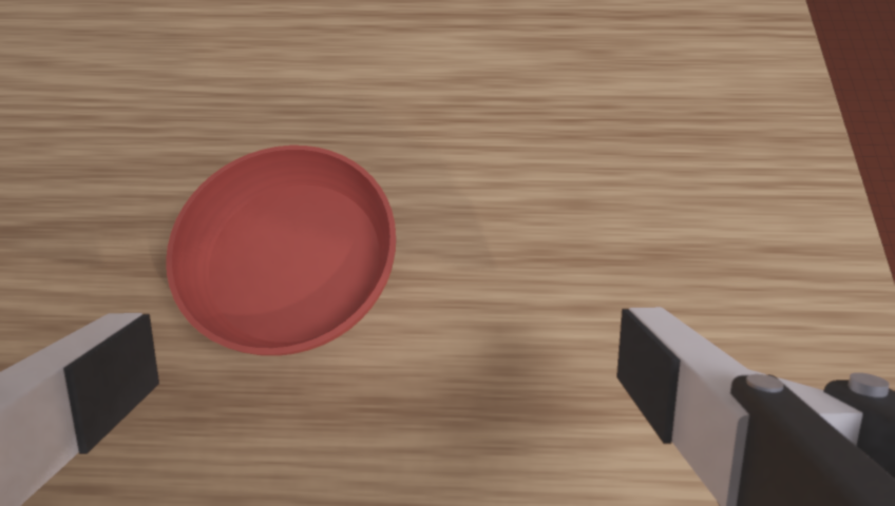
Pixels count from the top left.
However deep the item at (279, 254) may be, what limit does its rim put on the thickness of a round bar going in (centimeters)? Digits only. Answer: 6.5
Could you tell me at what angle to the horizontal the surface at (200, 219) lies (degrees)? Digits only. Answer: 71
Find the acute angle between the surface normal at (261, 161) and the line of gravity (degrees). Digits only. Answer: 80
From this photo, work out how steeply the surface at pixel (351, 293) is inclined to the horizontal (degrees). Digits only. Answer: 0
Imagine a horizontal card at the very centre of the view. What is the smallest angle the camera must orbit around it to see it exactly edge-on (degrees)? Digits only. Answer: 67
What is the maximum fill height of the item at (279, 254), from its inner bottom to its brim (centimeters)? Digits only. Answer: 1.4
